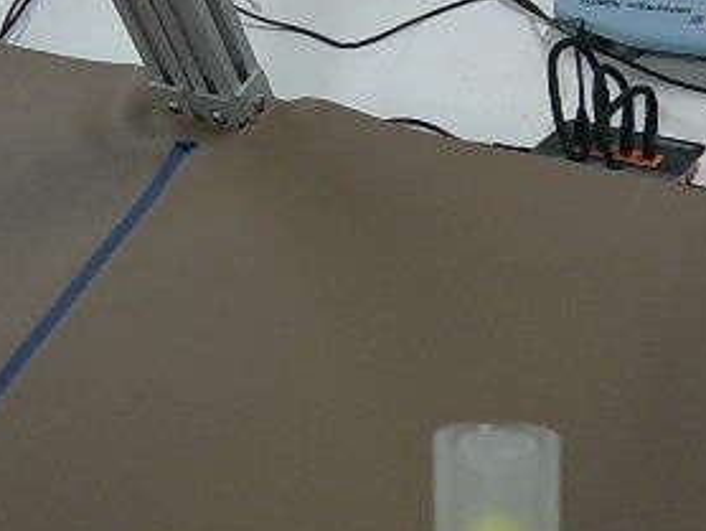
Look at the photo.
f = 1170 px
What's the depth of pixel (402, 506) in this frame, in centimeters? About 51.1 cm
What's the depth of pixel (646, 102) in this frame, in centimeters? About 68.0 cm
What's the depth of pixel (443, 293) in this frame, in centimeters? About 57.6 cm
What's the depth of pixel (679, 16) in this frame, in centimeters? About 76.5 cm
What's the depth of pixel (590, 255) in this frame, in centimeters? About 56.8 cm
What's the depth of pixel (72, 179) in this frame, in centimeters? About 70.4 cm
